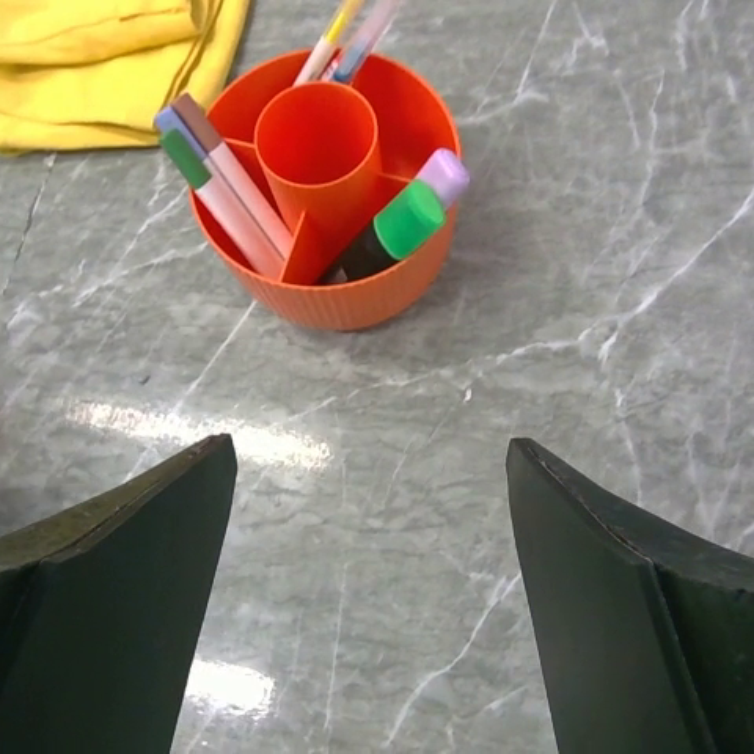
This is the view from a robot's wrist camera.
What forward distance along the approach axis separates the fingertips from the pen near column 319, row 58 (cm)? Answer: approx. 27.4 centimeters
Would a move to the left bring the gripper in line with the pen near column 319, row 58? (Y/N) Answer: Y
